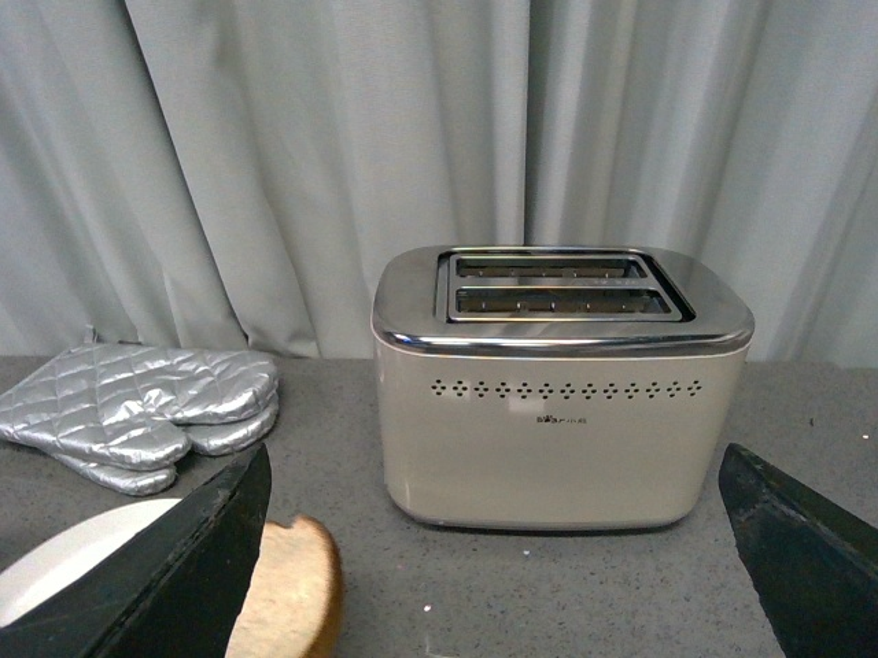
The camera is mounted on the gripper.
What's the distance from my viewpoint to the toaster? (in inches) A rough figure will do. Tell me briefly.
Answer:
The z-distance from the camera to the toaster is 14 inches.
